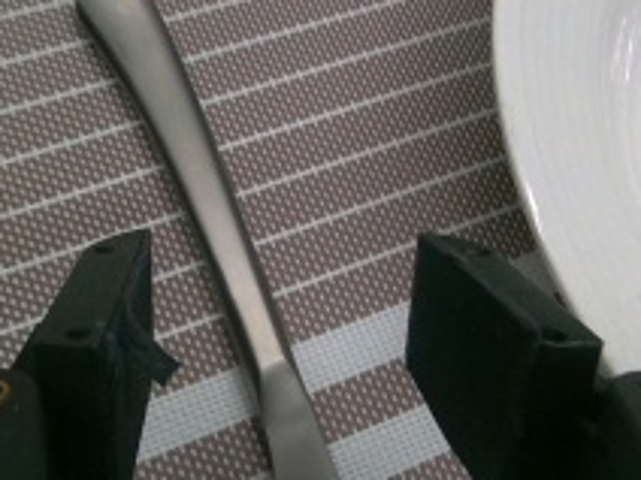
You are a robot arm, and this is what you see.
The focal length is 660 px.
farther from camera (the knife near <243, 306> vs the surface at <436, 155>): the surface at <436, 155>
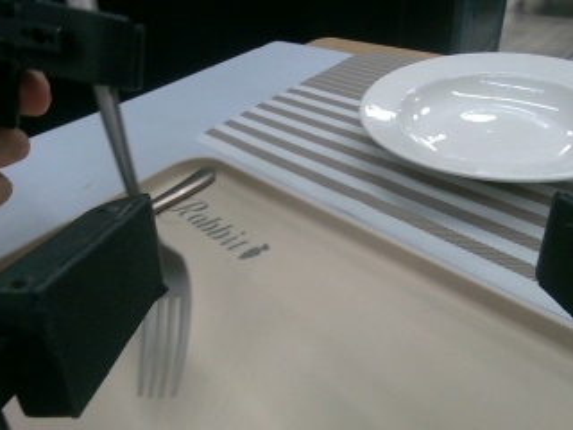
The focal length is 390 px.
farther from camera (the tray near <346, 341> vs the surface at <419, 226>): the surface at <419, 226>
